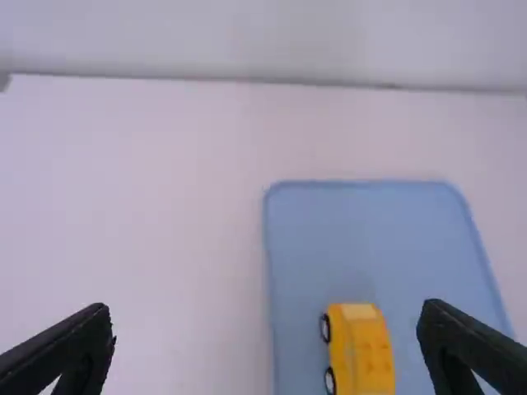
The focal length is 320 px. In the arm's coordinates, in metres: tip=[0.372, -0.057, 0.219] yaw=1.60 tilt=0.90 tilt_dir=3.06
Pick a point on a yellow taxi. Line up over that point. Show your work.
Yellow taxi: pixel (366, 355)
Where the gripper would land: (234, 342)
Gap right in the image ≈ 0.107 m
Gap up in the image ≈ -0.012 m
Image right, in the arm's axes = (cos(yaw), sin(yaw)) = (cos(1.60), sin(1.60)) = (-0.029, 1.000)
Image up, in the arm's axes = (-sin(yaw), cos(yaw)) = (-1.000, -0.029)
Move = gap right × image right + gap up × image up = 0.107 × (-0.029, 1.000) + (-0.012) × (-1.000, -0.029) = (0.009, 0.107) m
Target = tip + move = (0.372, -0.057) + (0.009, 0.107) = (0.381, 0.050) m
Length of the move = √(0.009² + 0.107²) = 0.107 m
Lined up to begin with (within 0.02 m)? 0.107 ≥ 0.02, so no
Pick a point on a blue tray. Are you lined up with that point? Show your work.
Blue tray: pixel (354, 239)
Where the gripper would land: (234, 342)
Gap right in the image ≈ 0.140 m
Gap up in the image ≈ 0.114 m
Image right, in the arm's axes = (cos(yaw), sin(yaw)) = (cos(1.60), sin(1.60)) = (-0.029, 1.000)
Image up, in the arm's axes = (-sin(yaw), cos(yaw)) = (-1.000, -0.029)
Move = gap right × image right + gap up × image up = 0.140 × (-0.029, 1.000) + 0.114 × (-1.000, -0.029) = (-0.118, 0.137) m
Target = tip + move = (0.372, -0.057) + (-0.118, 0.137) = (0.254, 0.080) m
Length of the move = √((-0.118)² + 0.137²) = 0.181 m
Lined up (within 0.02 m)? 0.181 ≥ 0.02, so no
